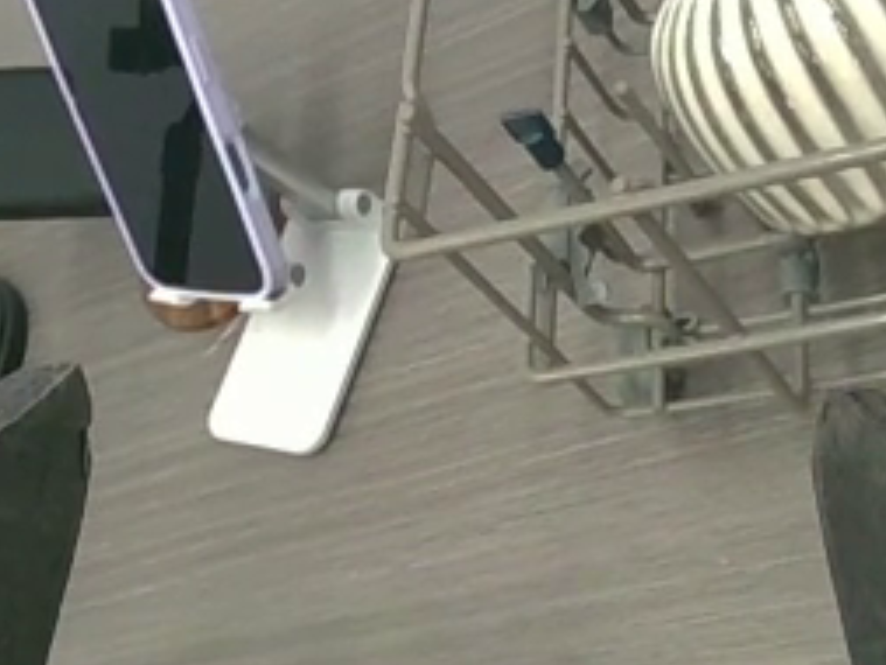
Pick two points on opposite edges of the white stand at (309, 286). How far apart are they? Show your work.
Real size ≈ 10.6 cm
Opposite edges: (284, 449), (325, 190)
Size in the image = sqrt((325 - 284)^2 + (449 - 190)^2) = 262 px
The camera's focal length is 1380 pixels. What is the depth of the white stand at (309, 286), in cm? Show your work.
Depth = focal length * real size / size in the image = 1380 * 10.6 / 262 = 55.8 cm
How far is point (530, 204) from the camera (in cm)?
53.3
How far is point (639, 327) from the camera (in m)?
0.422
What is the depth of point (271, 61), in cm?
67.6
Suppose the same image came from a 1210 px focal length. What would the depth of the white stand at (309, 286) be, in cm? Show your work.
Depth = focal length * real size / size in the image = 1210 * 10.6 / 262 = 49.0 cm
